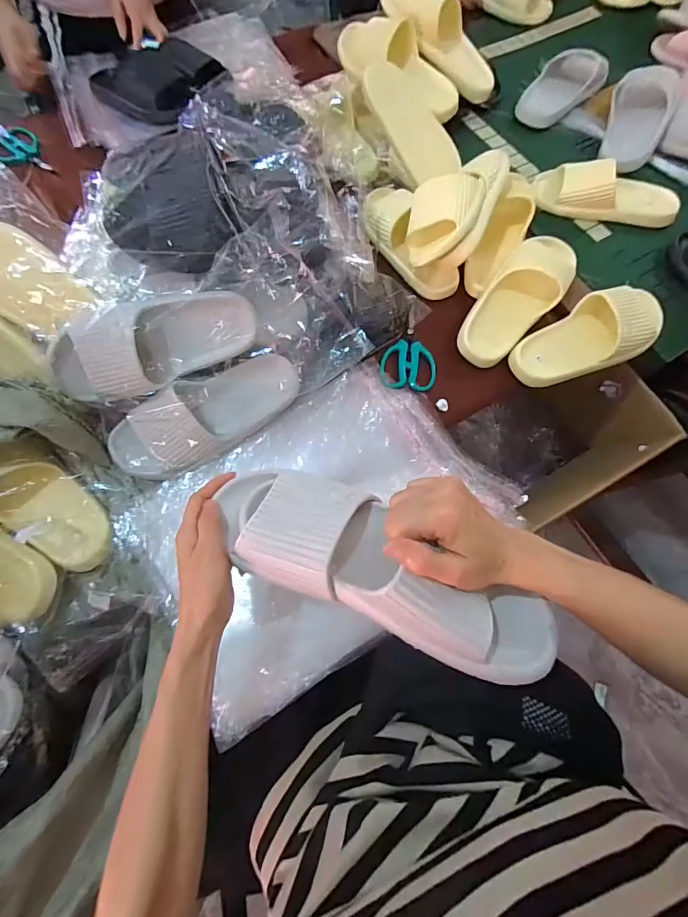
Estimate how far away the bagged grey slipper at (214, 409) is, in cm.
57.7
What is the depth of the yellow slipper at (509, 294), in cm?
64.9
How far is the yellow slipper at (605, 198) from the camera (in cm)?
72.5
